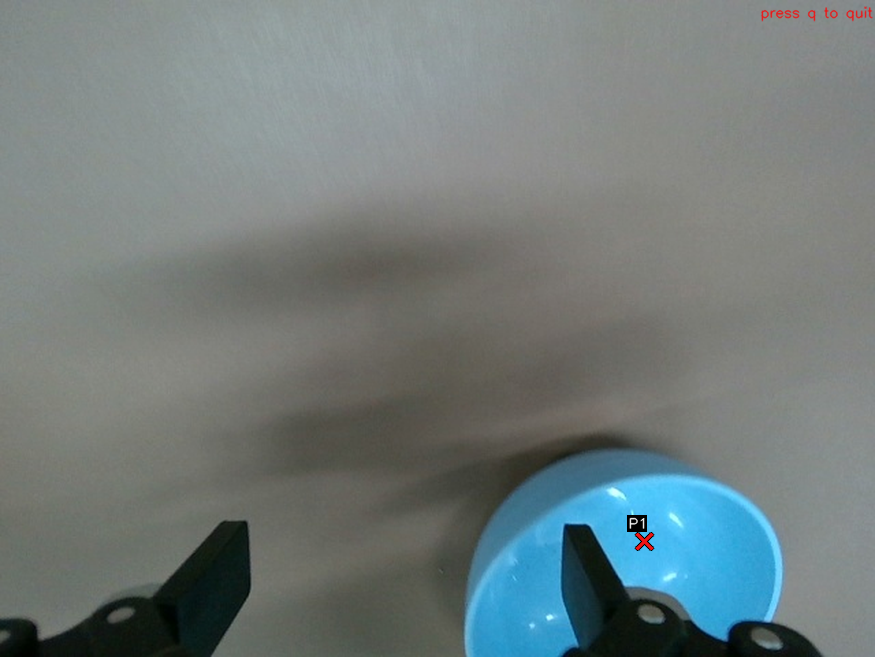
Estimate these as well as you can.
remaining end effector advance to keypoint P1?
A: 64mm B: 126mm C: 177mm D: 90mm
D
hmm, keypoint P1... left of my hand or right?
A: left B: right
B
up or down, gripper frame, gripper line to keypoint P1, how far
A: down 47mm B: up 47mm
A
